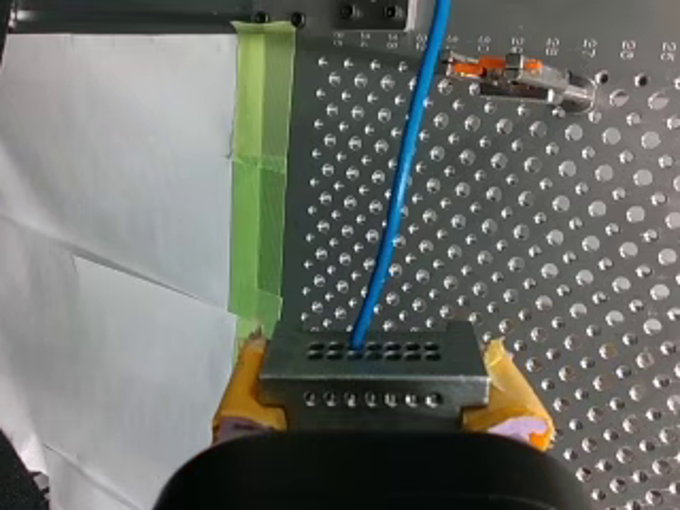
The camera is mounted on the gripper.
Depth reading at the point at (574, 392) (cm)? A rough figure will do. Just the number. 38
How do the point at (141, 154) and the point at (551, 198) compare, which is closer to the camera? point at (551, 198)
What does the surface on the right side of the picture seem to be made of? It seems to be made of metal.
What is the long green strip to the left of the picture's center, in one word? Tape
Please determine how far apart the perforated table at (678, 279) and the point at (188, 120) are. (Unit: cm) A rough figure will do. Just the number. 37
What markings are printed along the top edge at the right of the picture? A row of white numbers
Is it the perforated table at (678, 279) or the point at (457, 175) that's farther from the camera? point at (457, 175)
